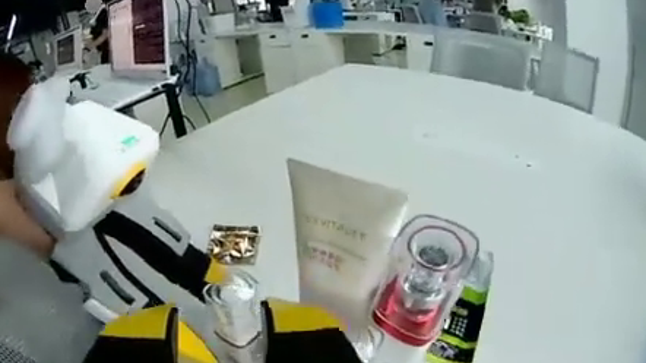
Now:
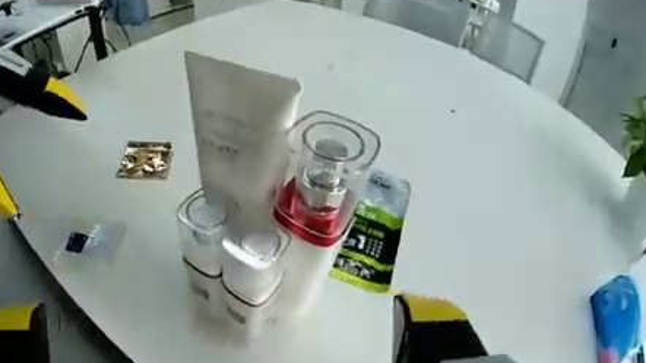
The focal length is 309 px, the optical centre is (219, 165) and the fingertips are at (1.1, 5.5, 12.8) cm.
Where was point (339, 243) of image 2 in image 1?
[432, 340]
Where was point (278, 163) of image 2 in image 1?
[380, 267]
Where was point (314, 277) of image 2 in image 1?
out of view
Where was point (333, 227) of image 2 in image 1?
[428, 328]
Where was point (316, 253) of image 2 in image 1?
[409, 351]
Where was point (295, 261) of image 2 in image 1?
[389, 358]
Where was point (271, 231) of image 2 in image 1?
[366, 330]
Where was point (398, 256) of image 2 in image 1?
[481, 331]
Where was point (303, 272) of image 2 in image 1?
out of view
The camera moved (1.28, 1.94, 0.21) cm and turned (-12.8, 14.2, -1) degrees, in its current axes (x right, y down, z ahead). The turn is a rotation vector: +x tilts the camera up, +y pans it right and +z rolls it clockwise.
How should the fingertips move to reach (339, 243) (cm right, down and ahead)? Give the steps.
In image 1: (432, 340)
Lens distortion: too large to triangulate
Depth ≈ 14.7 cm
Right of the camera ≈ 6.2 cm
Down from the camera ≈ 4.0 cm
Offset = (right, down, depth) - fingertips = (6.2, 4.0, 14.7) - (1.1, 5.5, 12.8) = (5.1, -1.5, 1.9) cm
Would the fingertips close on that exact spot? no
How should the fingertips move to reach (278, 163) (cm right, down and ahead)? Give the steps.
In image 1: (380, 267)
Lens distortion: too large to triangulate
Depth ≈ 14.2 cm
Right of the camera = (x - centre x) * depth / focal length = (278 - 219) * 14.2 / 309 = 2.7 cm
Down from the camera = (y - centre y) * depth / focal length = (163 - 165) * 14.2 / 309 = -0.1 cm
Offset = (right, down, depth) - fingertips = (2.7, -0.1, 14.2) - (1.1, 5.5, 12.8) = (1.6, -5.6, 1.4) cm
Would the fingertips close on that exact spot? no
